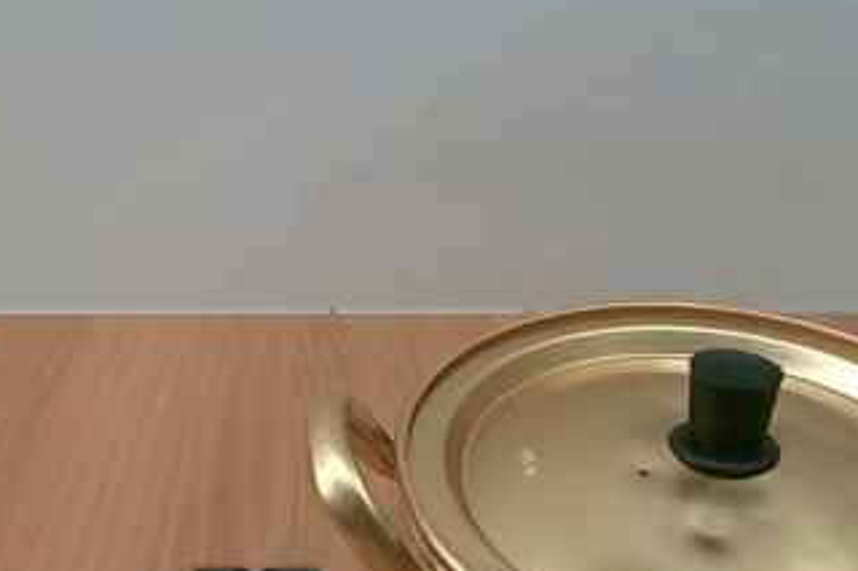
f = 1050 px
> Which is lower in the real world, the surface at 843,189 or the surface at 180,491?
the surface at 180,491
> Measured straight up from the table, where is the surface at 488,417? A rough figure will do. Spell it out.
three inches
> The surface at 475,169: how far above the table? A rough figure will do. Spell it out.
three inches
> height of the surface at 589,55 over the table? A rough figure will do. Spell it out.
five inches
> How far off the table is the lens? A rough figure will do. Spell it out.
nine inches
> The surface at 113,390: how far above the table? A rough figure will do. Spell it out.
zero inches
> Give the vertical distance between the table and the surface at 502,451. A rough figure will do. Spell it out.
three inches
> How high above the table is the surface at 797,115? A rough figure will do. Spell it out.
four inches
